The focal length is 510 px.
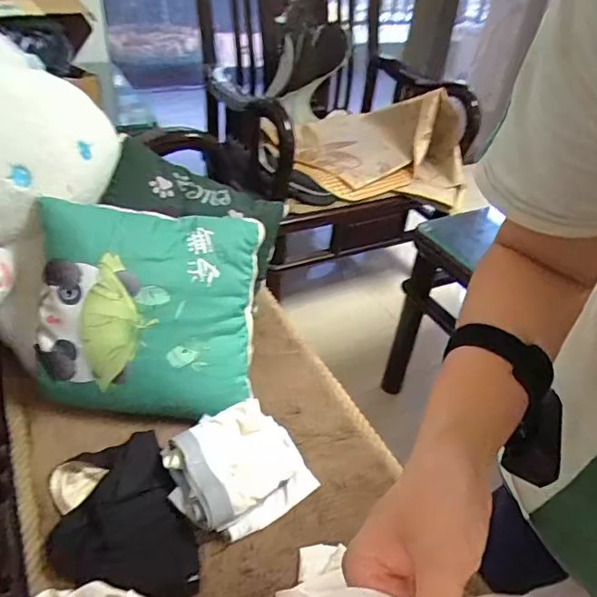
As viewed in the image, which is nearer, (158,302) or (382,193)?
(158,302)

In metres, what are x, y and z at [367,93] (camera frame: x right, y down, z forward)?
(0.263, -0.785, 1.970)

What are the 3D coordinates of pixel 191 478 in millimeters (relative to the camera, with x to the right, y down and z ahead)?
(-140, 236, 672)

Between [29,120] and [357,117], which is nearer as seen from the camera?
[29,120]

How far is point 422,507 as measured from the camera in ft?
0.836

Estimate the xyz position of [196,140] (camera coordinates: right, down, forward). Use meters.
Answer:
(-0.221, -0.342, 1.109)

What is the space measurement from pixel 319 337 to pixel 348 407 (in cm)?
73.3

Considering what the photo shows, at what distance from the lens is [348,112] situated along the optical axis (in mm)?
1921

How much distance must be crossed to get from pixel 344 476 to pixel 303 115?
4.494ft

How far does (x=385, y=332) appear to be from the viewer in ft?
5.234

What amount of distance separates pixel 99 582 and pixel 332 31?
5.971 feet

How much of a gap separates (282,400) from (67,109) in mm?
626

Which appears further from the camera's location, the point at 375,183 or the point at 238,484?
the point at 375,183

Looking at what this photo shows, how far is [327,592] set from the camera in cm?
58.6

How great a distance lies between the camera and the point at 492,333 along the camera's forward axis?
13.91 inches

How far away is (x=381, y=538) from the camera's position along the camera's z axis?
25.5 cm

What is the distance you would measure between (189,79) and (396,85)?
0.948m

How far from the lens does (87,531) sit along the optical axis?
627 millimetres

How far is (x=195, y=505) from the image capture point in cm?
65.0

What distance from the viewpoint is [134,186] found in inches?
35.48

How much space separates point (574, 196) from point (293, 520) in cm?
55.3

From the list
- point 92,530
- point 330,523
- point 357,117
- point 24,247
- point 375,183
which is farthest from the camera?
point 357,117

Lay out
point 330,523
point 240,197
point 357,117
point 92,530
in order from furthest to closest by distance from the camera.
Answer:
point 357,117 → point 240,197 → point 330,523 → point 92,530
